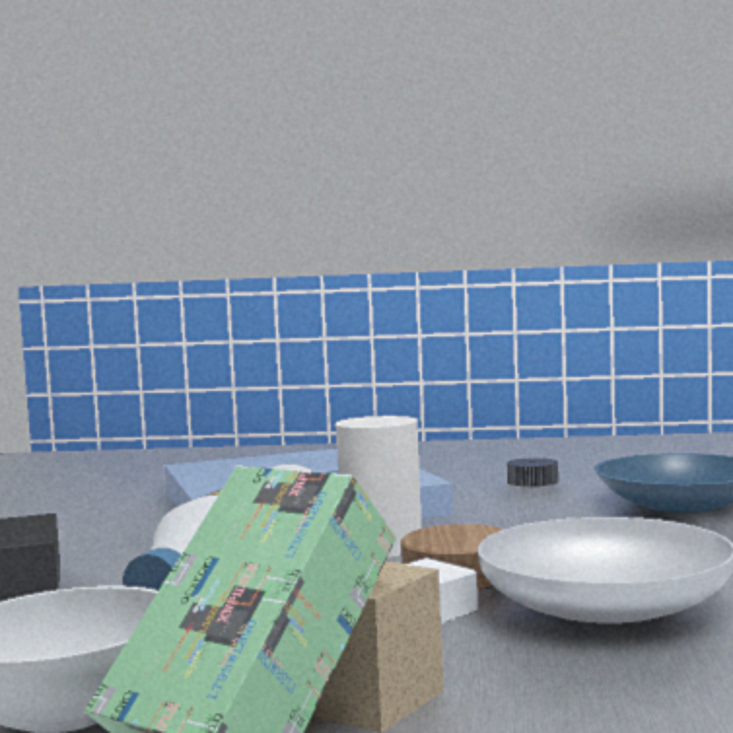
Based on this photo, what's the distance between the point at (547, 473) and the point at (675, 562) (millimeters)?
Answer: 277
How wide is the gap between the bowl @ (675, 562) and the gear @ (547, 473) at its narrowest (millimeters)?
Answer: 239
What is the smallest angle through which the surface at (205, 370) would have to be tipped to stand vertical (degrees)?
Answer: 0
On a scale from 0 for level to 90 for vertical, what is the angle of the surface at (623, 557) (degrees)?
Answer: 34
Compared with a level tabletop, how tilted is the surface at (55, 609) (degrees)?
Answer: 83
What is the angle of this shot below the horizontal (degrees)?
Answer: 4
